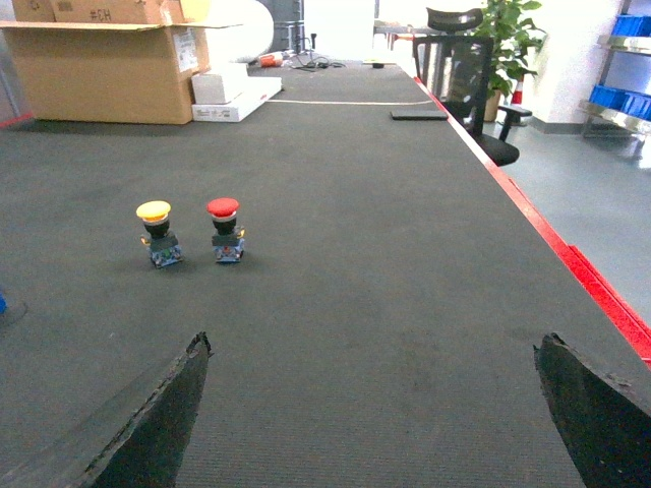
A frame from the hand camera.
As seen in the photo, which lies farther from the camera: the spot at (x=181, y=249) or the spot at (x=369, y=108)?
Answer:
The spot at (x=369, y=108)
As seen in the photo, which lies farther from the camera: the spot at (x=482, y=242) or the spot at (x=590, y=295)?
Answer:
The spot at (x=482, y=242)
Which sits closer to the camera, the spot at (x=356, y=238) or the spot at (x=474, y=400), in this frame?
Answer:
The spot at (x=474, y=400)
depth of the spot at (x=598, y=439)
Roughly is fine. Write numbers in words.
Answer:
Eight centimetres
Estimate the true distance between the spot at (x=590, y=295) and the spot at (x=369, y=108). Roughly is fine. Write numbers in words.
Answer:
One hundred two centimetres
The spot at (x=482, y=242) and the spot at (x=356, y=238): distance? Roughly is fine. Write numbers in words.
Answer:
Eighteen centimetres
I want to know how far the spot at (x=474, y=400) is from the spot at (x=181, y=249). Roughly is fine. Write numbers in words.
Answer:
Forty-one centimetres
